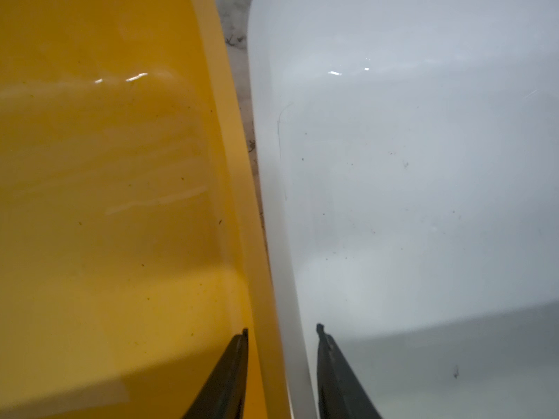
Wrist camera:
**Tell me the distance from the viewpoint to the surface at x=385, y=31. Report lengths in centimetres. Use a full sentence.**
The camera is separated from the surface at x=385, y=31 by 13.1 centimetres.

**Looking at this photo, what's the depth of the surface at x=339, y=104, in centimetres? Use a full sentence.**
The estimated depth of the surface at x=339, y=104 from the camera is 14.0 centimetres.

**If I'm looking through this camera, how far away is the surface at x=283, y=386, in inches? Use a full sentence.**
From the lens, the surface at x=283, y=386 is about 2.7 inches away.

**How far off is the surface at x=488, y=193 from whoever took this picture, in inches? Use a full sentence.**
The depth of the surface at x=488, y=193 is 5.7 inches.

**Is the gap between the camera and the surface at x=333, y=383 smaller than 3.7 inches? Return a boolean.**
true

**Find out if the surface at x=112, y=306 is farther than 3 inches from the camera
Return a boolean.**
true

